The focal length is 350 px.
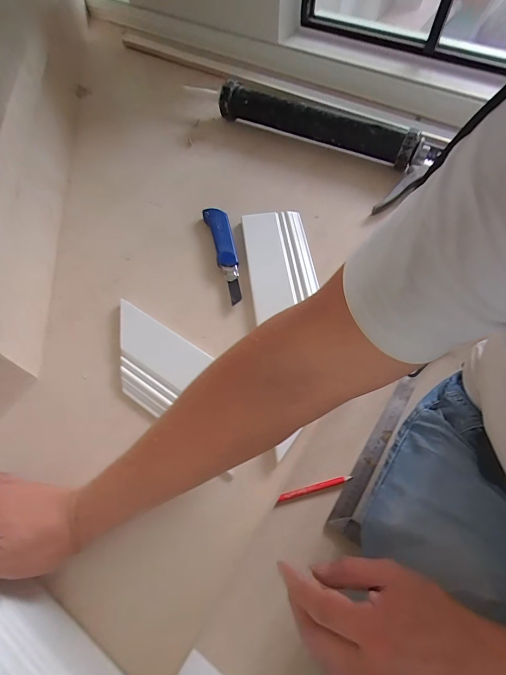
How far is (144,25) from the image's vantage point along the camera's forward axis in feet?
3.034

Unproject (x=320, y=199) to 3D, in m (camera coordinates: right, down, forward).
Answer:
(0.119, -0.243, 0.610)

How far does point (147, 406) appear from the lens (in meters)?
0.418

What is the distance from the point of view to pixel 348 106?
0.729 m

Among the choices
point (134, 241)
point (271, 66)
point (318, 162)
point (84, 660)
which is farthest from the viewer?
point (271, 66)

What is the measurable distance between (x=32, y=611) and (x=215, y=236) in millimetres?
487

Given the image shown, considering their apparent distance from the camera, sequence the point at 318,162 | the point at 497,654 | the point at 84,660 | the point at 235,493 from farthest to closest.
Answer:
1. the point at 318,162
2. the point at 235,493
3. the point at 84,660
4. the point at 497,654

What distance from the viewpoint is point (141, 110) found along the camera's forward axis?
0.790 meters

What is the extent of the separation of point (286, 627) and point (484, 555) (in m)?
0.279

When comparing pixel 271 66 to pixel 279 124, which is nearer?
pixel 279 124

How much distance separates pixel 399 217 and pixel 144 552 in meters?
0.384

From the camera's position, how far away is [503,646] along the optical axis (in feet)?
0.845

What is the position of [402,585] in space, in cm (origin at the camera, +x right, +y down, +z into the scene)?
(11.9, 19.8, 27.6)

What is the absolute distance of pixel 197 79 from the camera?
85.4 cm

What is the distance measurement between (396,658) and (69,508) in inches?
11.29

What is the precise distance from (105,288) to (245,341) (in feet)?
1.068

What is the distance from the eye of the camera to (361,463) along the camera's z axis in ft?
1.812

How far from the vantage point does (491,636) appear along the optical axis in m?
0.262

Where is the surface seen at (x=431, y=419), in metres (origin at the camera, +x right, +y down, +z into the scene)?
(0.242, 0.112, 0.468)

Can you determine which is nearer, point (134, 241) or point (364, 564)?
point (364, 564)

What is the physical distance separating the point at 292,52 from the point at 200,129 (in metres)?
0.324

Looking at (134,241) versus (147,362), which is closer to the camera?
(147,362)

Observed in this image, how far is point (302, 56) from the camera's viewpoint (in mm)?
781
